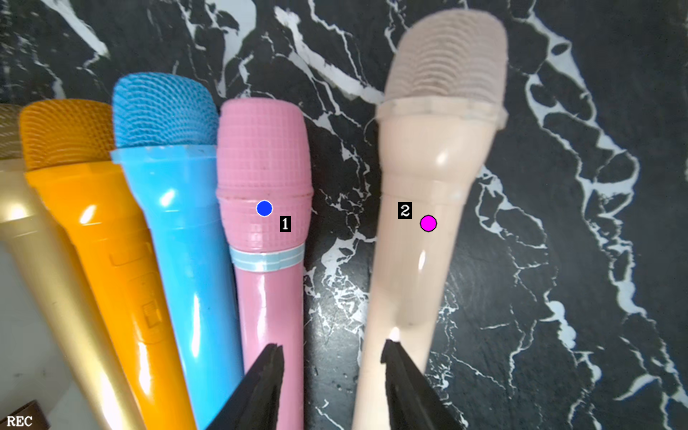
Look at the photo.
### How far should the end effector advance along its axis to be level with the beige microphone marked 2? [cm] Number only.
2.5

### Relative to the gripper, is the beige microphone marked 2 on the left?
no

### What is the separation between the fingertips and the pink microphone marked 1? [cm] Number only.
6.2

